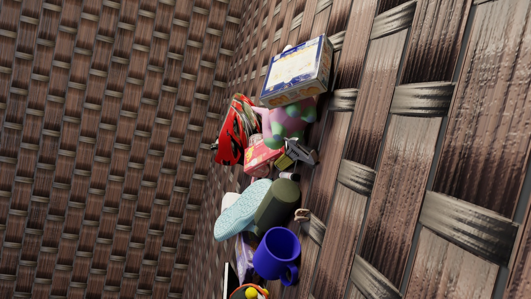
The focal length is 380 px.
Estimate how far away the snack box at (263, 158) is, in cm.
108.1
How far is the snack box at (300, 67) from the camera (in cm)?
81.2
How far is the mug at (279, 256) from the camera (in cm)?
79.0
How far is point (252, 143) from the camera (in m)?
1.137
